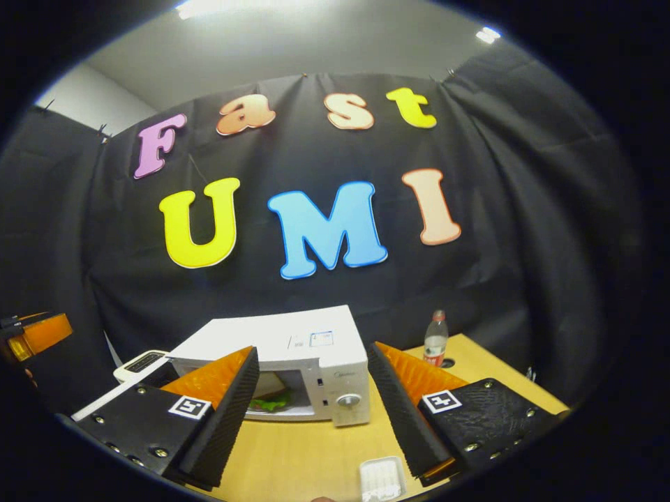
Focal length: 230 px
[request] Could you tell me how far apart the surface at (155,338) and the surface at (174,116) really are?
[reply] 41.4 inches or so.
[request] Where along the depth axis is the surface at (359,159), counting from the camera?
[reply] Somewhere near 27.8 inches.
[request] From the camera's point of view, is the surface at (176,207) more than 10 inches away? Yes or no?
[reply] Yes.
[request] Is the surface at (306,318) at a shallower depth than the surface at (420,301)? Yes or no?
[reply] Yes.
